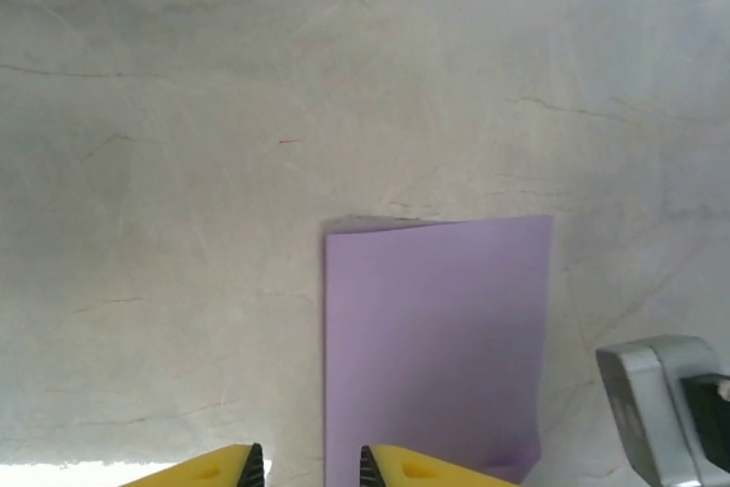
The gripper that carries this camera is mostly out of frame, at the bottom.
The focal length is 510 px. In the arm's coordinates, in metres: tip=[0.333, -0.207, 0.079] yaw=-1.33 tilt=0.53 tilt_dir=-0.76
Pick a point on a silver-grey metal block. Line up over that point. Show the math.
Silver-grey metal block: pixel (659, 413)
Going straight down, the gripper lands at: (213, 366)
Gap right in the image ≈ 0.107 m
Gap up in the image ≈ -0.011 m
Image right, in the arm's axes = (cos(yaw), sin(yaw)) = (cos(-1.33), sin(-1.33)) = (0.238, -0.971)
Image up, in the arm's axes = (-sin(yaw), cos(yaw)) = (0.971, 0.238)
Move = gap right × image right + gap up × image up = 0.107 × (0.238, -0.971) + (-0.011) × (0.971, 0.238) = (0.015, -0.107) m
New position = tip + move = (0.333, -0.207) + (0.015, -0.107) = (0.348, -0.314) m
Length of the move = √(0.015² + (-0.107)²) = 0.108 m
Lined up to begin with (within 0.02 m)? 0.108 ≥ 0.02, so no
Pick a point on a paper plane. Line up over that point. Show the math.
Paper plane: pixel (438, 355)
Going straight down, the gripper lands at: (213, 366)
Gap right in the image ≈ 0.081 m
Gap up in the image ≈ -0.009 m (measured parallel to the ground, though from here the point appears above the landing spot)
Image right, in the arm's axes = (cos(yaw), sin(yaw)) = (cos(-1.33), sin(-1.33)) = (0.238, -0.971)
Image up, in the arm's axes = (-sin(yaw), cos(yaw)) = (0.971, 0.238)
Move = gap right × image right + gap up × image up = 0.081 × (0.238, -0.971) + (-0.009) × (0.971, 0.238) = (0.011, -0.081) m
New position = tip + move = (0.333, -0.207) + (0.011, -0.081) = (0.344, -0.288) m
Length of the move = √(0.011² + (-0.081)²) = 0.082 m
Lined up to begin with (within 0.02 m)? 0.082 ≥ 0.02, so no
